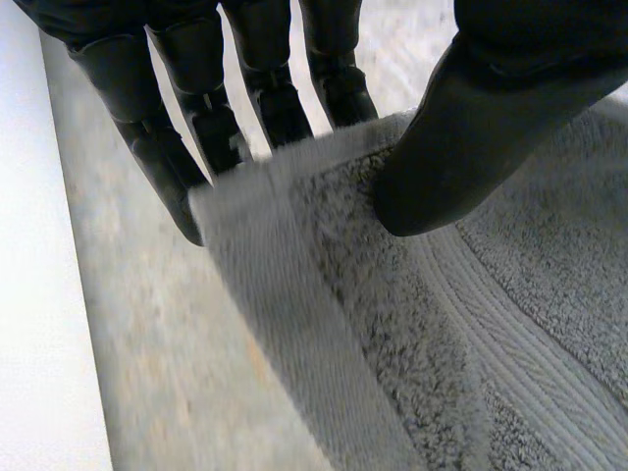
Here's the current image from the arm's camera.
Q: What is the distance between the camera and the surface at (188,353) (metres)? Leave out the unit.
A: 0.640
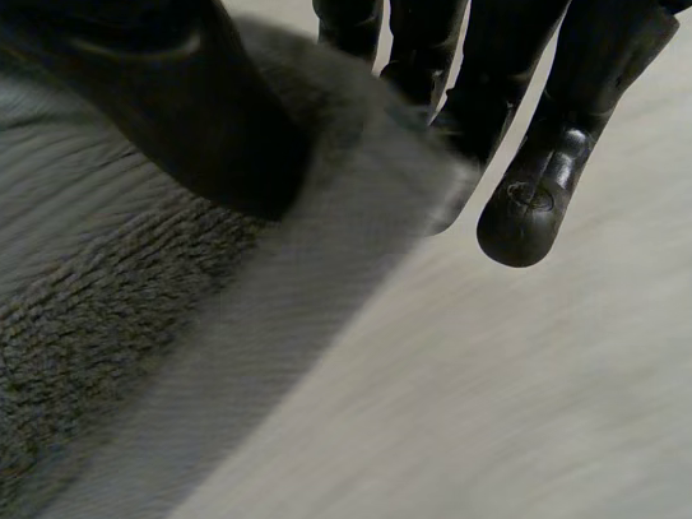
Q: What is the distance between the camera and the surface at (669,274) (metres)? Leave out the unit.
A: 0.547
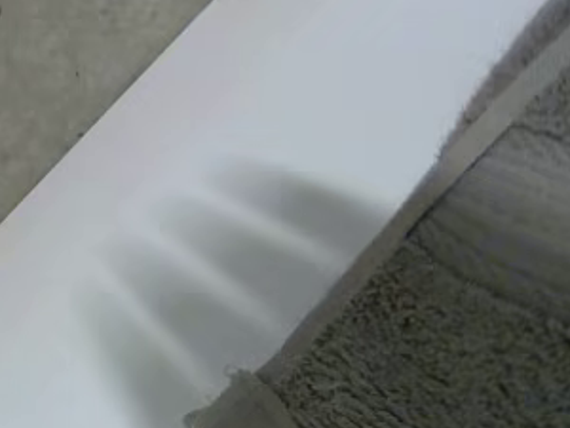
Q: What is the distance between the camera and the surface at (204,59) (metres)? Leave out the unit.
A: 0.461
